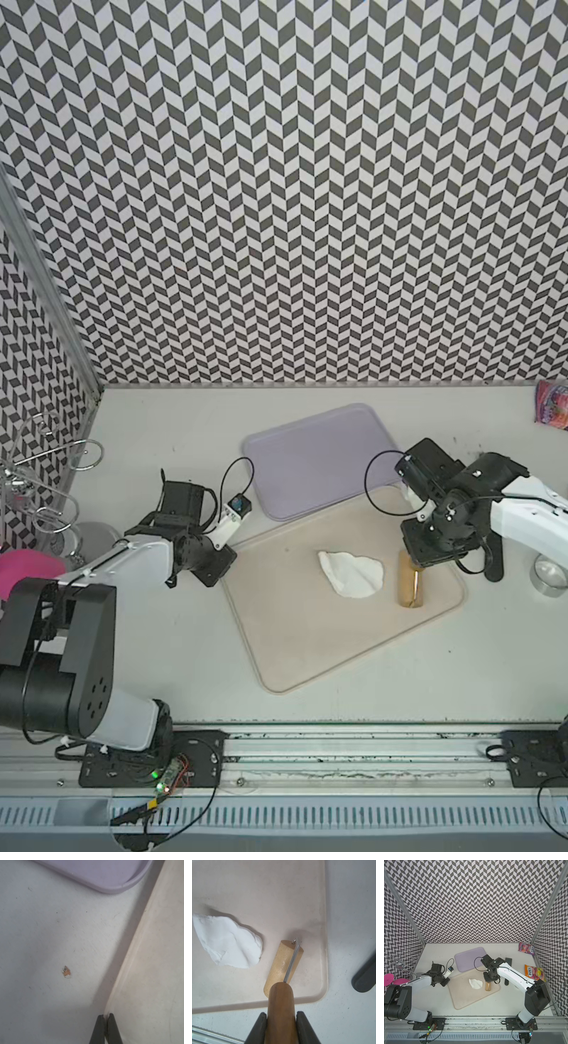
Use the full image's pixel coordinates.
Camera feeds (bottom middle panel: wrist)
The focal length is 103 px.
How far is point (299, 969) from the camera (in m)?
0.203
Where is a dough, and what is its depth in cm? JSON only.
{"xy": [227, 943], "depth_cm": 18.2}
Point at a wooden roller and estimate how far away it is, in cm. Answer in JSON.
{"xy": [280, 963], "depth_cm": 15.4}
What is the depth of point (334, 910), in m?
0.173
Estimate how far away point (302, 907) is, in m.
0.174
